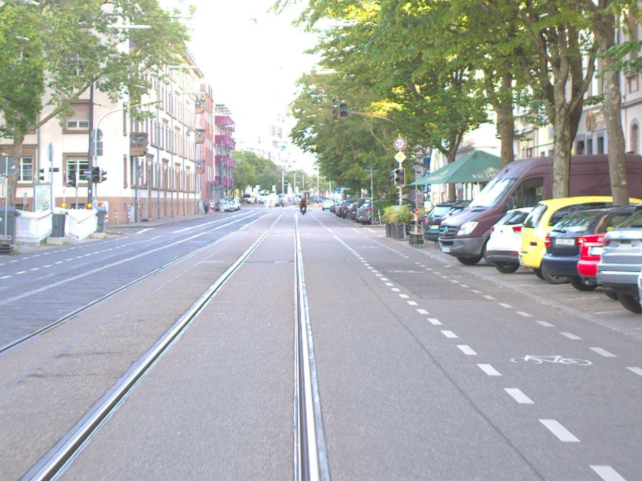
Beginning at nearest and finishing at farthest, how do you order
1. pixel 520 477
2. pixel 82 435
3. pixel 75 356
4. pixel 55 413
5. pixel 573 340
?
pixel 520 477 → pixel 82 435 → pixel 55 413 → pixel 75 356 → pixel 573 340

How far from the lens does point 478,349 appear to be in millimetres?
17463

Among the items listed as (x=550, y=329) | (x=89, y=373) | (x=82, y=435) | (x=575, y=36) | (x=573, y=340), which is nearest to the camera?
(x=82, y=435)

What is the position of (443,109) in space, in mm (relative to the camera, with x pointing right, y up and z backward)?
(4315, 4584, -58547)

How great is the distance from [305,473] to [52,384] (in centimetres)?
500

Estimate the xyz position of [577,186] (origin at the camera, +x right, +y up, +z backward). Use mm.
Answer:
(5800, 1208, -37604)

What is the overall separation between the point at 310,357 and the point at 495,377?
238 centimetres

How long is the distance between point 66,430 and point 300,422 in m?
1.58

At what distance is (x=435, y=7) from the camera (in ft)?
142

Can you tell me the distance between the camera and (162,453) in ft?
33.1

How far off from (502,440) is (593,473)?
4.40ft

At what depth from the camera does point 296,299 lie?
25.5 meters

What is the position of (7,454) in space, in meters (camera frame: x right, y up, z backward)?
(-1.89, -1.28, -10.04)

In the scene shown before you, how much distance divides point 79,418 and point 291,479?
298 cm

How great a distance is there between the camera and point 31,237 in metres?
52.8

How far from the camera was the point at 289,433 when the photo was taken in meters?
10.8

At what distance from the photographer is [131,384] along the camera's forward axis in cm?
1384

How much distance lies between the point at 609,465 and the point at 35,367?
701 centimetres

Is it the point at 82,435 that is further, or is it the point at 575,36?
the point at 575,36

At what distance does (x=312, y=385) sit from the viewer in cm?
1387

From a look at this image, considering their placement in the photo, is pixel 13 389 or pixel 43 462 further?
pixel 13 389

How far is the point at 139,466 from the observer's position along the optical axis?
948 cm
